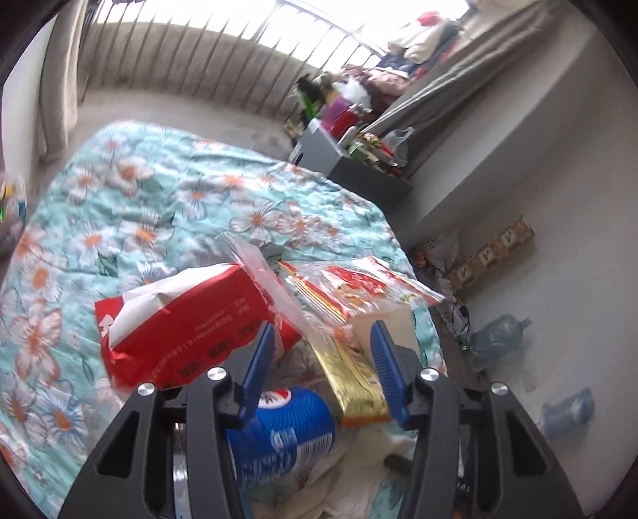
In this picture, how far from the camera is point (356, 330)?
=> 10.1 inches
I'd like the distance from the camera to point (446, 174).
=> 47.1 inches
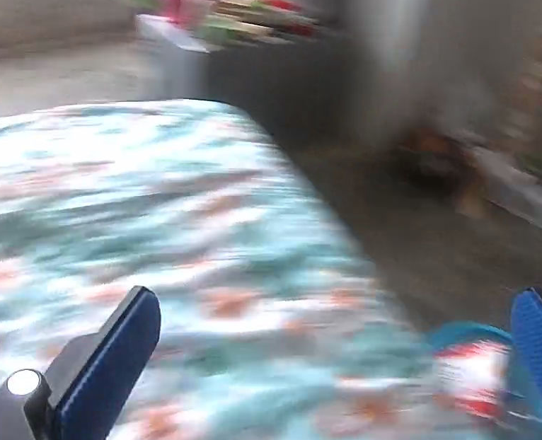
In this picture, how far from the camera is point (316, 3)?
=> 52.2 inches
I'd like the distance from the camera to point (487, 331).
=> 26.9 inches
